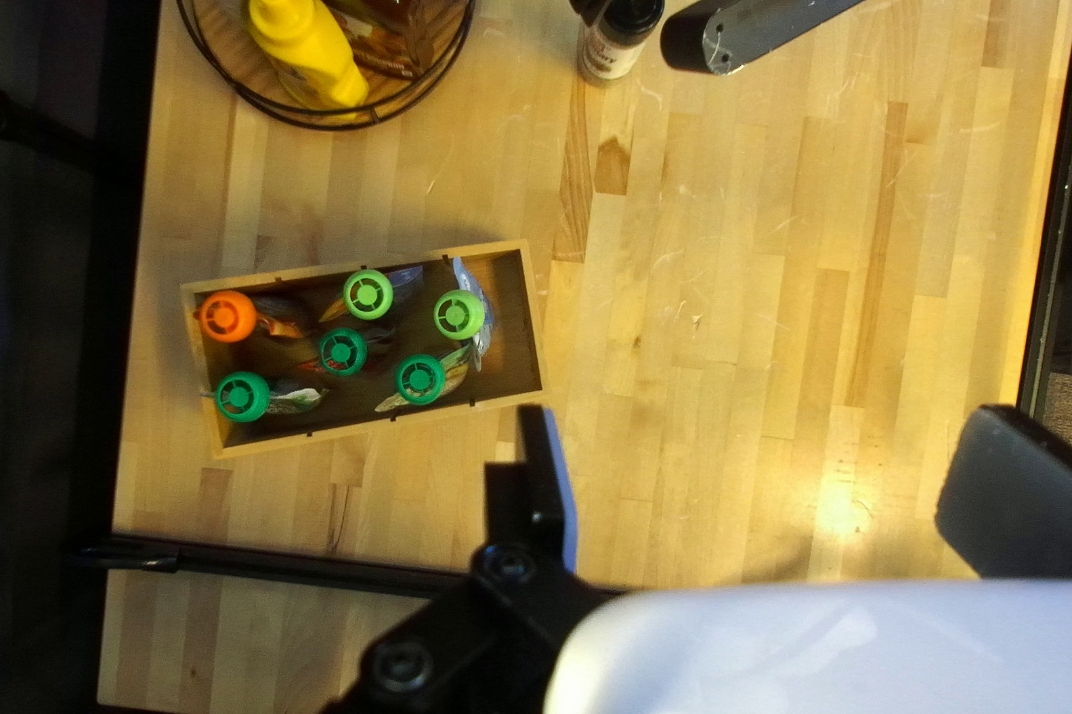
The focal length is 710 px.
The width of the orange cap is 3.5 centimetres.
